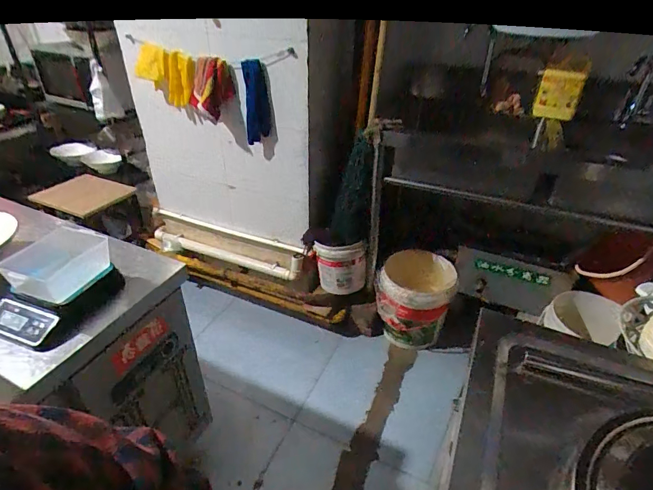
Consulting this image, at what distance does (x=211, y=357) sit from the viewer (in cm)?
172.3

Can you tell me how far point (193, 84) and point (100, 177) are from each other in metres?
0.80

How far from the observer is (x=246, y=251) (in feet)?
5.89

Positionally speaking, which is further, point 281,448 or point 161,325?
point 281,448

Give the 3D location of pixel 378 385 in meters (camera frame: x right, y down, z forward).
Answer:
(0.203, 0.547, 1.517)

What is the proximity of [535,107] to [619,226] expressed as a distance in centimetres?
50.6

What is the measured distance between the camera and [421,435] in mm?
1340

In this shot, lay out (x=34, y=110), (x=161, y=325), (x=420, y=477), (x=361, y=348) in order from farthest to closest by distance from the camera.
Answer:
(x=34, y=110)
(x=361, y=348)
(x=420, y=477)
(x=161, y=325)

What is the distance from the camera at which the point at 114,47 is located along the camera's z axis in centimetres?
160.0

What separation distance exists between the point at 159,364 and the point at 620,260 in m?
1.48

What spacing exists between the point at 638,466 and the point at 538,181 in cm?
111.5

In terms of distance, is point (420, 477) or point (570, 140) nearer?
point (420, 477)

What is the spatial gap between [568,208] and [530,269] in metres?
0.27

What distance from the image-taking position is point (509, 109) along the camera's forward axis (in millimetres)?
1507

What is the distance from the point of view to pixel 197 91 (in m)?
1.53

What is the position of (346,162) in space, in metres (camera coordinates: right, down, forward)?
(0.069, -0.285, 1.349)

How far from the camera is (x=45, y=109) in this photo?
1.99 metres

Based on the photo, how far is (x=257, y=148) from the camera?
1.45 m

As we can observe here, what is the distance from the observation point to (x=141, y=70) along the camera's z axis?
1.83 metres

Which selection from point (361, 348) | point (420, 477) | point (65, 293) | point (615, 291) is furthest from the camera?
point (361, 348)

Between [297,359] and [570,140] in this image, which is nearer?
[570,140]

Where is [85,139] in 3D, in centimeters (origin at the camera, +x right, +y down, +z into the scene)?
(-119.8, -52.5, 193.8)

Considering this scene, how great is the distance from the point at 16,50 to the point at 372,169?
2094 mm
